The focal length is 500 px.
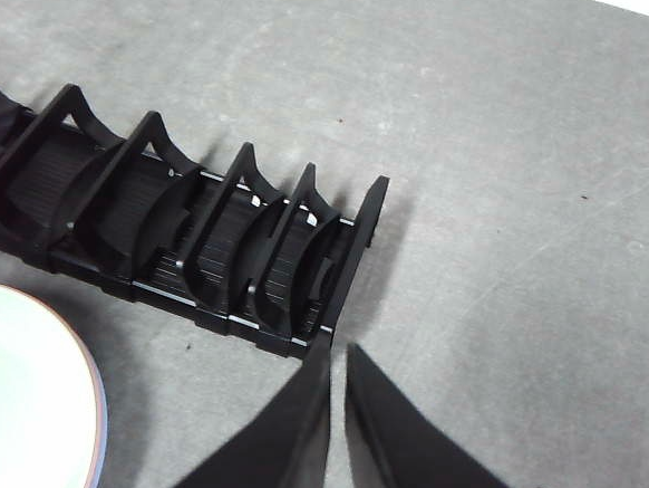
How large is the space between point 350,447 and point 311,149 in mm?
353

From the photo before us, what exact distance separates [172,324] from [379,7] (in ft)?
1.310

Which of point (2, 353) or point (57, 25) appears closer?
point (2, 353)

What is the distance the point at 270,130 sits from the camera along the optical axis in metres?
0.451

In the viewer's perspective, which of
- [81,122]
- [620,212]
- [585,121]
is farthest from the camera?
[585,121]

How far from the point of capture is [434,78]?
0.495 meters

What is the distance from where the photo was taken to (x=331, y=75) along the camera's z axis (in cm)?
48.9

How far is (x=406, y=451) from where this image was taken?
0.075 m

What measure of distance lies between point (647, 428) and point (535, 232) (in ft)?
0.527

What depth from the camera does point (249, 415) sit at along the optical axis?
1.092 feet

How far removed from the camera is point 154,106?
1.493ft

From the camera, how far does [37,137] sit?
1.147ft

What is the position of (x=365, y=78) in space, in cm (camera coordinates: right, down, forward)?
(4.0, -16.1, 48.9)

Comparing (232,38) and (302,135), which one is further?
(232,38)

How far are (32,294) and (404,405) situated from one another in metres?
0.353

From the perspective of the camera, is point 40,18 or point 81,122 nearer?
point 81,122

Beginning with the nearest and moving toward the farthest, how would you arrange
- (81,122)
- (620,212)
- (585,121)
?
(81,122), (620,212), (585,121)

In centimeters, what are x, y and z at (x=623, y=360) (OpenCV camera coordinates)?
(21.8, 8.5, 36.4)

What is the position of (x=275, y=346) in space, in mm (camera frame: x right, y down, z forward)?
(-33, 70, 345)

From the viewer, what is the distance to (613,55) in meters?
0.529

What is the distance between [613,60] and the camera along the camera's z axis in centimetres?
52.4

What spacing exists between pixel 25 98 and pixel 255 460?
0.480m

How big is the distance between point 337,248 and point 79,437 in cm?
20.3
